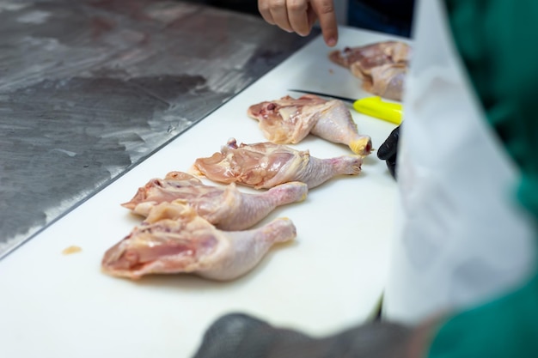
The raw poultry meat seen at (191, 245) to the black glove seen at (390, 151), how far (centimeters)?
38.9 cm
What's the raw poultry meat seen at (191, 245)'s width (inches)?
3.5 in
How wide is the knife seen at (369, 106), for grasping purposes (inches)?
1.3 in
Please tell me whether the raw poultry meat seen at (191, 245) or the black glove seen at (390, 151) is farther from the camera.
the black glove
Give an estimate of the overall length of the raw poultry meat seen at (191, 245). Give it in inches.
10.0 in
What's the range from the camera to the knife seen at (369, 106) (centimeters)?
172.4 cm
